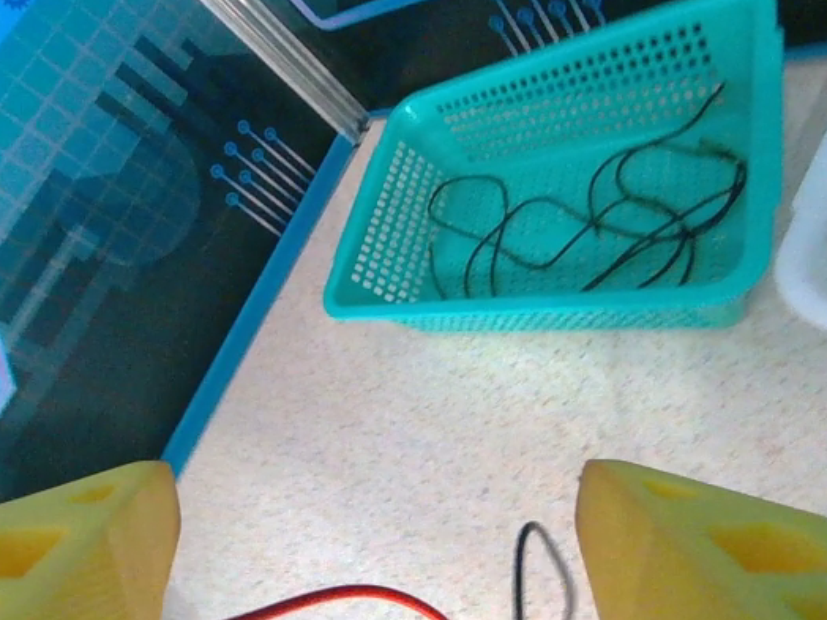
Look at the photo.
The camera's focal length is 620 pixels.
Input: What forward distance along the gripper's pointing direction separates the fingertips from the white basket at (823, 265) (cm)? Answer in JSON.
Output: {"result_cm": 21.6}
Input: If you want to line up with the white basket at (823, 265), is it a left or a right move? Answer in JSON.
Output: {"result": "right"}
